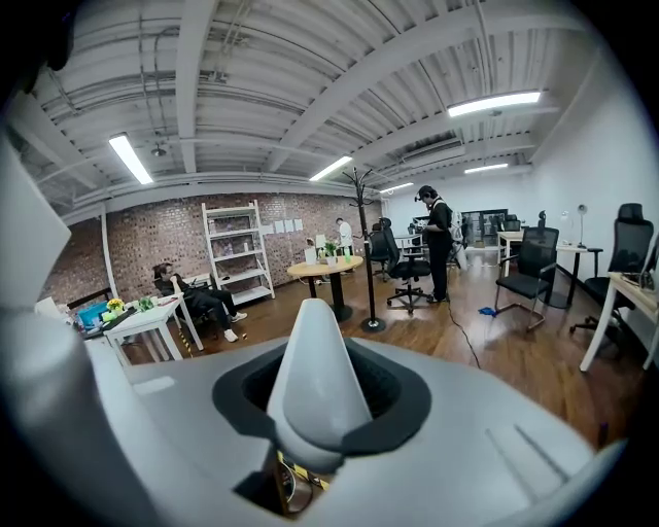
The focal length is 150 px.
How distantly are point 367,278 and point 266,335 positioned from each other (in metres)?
2.476

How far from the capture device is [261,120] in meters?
1.782

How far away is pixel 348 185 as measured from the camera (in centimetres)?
457.5

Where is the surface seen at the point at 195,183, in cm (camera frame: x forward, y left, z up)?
(242.1, 265.4, 154.2)

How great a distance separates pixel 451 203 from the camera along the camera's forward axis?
4.120 metres

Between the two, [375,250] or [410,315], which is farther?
[375,250]

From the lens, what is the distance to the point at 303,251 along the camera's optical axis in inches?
165.65

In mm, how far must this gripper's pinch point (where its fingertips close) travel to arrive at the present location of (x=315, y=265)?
1936

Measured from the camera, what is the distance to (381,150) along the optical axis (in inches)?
108.46

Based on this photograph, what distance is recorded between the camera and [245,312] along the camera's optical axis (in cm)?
253.8

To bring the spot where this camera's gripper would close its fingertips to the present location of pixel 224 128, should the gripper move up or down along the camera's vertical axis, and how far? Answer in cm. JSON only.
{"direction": "up", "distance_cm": 204.8}

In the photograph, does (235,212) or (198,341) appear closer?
(198,341)

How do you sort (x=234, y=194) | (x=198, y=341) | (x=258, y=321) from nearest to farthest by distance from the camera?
(x=198, y=341) → (x=258, y=321) → (x=234, y=194)

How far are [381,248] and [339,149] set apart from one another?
7.971 ft

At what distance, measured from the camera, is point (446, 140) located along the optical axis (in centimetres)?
229.2

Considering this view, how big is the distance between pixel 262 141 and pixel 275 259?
2.571 m

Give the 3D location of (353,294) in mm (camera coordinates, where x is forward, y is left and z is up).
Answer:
(2725, -501, -638)

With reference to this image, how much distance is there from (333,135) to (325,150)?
1.907 feet

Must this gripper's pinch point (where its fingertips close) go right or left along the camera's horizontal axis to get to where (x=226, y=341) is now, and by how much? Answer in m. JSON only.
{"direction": "left", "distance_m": 1.297}

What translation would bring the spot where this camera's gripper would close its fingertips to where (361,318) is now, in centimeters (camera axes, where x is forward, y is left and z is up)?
(180.0, -47.4, -71.2)

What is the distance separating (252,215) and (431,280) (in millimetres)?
4013

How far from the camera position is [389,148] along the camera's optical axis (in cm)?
264.0

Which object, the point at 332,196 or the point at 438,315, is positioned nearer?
the point at 438,315

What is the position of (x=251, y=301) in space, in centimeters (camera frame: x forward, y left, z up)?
(309.4, 158.5, -89.4)

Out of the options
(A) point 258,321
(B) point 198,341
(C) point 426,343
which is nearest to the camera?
(C) point 426,343

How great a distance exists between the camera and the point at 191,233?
99.09 inches

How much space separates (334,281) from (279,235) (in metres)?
2.389
